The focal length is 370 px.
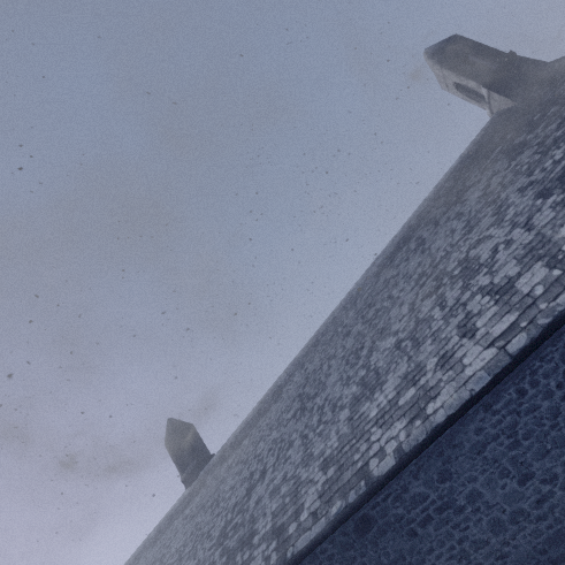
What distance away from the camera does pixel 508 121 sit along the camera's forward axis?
1246cm

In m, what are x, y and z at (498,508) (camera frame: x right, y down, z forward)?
(4.08, 4.26, 6.54)

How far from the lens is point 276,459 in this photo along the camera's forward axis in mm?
12504

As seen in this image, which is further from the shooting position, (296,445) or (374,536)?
(296,445)

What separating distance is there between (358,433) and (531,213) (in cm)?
678

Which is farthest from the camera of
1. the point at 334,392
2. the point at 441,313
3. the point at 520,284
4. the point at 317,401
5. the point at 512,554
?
the point at 317,401

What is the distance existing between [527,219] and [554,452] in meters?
5.19

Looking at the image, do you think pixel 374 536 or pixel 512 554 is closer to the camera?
pixel 512 554

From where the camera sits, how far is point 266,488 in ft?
38.9

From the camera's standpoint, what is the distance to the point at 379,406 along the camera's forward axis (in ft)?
30.3

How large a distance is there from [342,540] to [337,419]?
315 centimetres

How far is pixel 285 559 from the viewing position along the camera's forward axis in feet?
28.6

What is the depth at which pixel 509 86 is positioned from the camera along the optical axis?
1283 cm

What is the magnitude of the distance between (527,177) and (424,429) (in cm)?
704

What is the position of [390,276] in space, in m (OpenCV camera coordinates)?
(3.95, -0.14, 13.33)

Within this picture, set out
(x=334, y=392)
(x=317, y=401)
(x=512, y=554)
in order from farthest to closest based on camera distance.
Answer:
(x=317, y=401), (x=334, y=392), (x=512, y=554)

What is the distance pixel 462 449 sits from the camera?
704 cm

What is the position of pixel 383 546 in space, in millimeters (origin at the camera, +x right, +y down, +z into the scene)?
(2227, 5778, 7567)

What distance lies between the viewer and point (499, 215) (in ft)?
31.8

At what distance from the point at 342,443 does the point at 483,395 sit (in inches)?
165

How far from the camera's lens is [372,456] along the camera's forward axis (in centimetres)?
833

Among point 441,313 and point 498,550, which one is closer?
point 498,550

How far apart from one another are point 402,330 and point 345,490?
4541mm
